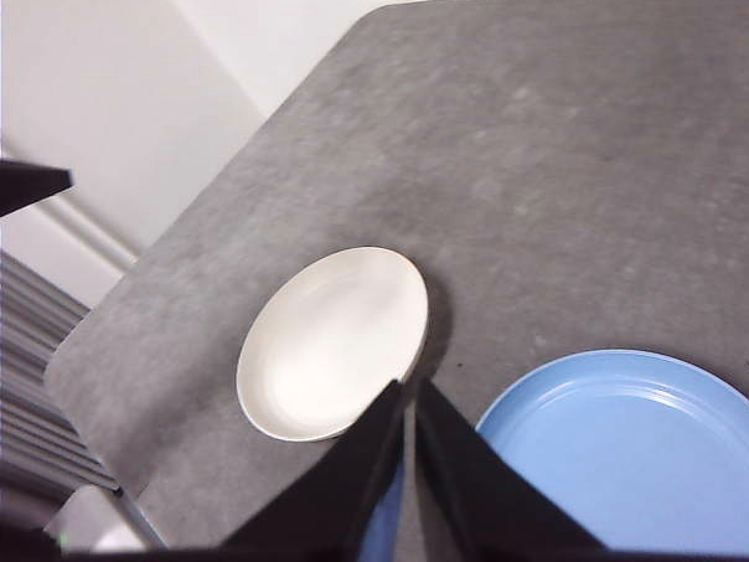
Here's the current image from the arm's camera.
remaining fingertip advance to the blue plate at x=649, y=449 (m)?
0.184 m
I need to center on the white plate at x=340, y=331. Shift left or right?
Left
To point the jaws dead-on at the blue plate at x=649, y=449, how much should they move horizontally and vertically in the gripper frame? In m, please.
0.153 m right and 0.167 m down
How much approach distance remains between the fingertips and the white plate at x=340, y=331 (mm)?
372 mm
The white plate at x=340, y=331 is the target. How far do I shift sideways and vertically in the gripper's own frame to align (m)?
0.064 m left and 0.184 m down
